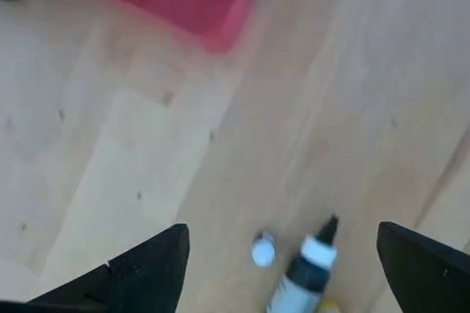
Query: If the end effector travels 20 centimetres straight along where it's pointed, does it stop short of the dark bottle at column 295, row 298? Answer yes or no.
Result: no
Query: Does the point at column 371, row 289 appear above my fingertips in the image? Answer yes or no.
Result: no
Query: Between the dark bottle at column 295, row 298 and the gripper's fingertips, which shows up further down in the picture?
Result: the dark bottle at column 295, row 298
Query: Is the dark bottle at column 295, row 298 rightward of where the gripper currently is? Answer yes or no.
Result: yes
